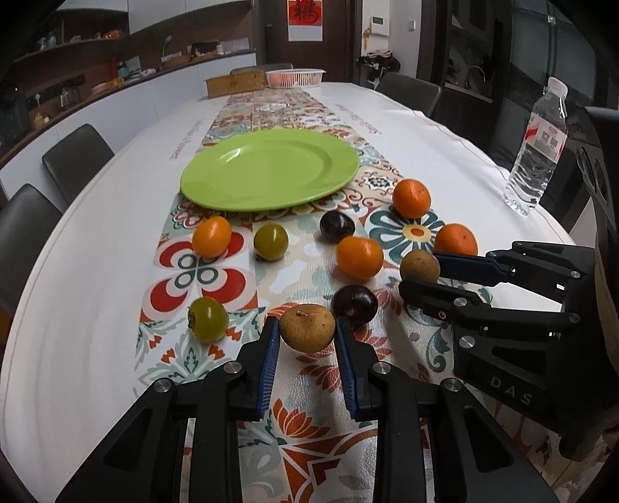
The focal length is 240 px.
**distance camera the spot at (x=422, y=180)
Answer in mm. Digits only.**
273

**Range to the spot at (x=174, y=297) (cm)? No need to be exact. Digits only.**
16

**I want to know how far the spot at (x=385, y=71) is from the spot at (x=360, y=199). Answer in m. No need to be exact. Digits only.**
2.11

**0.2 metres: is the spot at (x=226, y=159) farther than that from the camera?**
Yes.

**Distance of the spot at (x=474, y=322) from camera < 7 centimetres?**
No.

